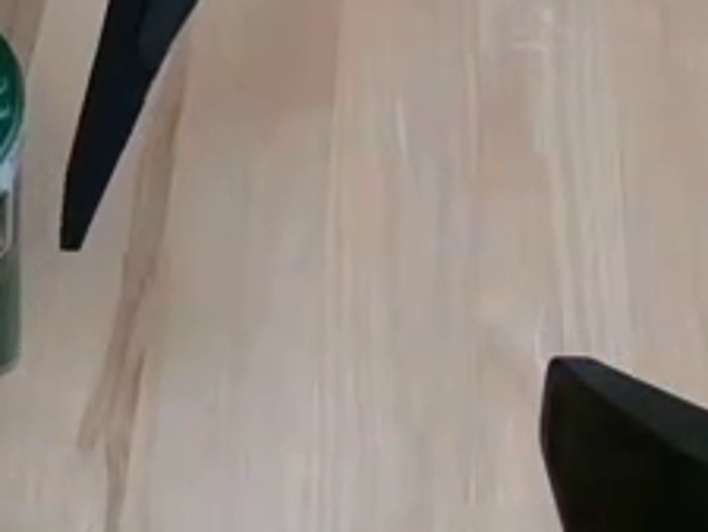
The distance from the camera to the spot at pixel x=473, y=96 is 33.7 cm.
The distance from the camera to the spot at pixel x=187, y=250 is 28.7 cm.
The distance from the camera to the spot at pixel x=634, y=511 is 9.6 cm.
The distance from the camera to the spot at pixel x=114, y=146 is 18.0 cm.
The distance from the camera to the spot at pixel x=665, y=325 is 32.3 cm.
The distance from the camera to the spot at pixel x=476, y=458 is 28.9 cm.
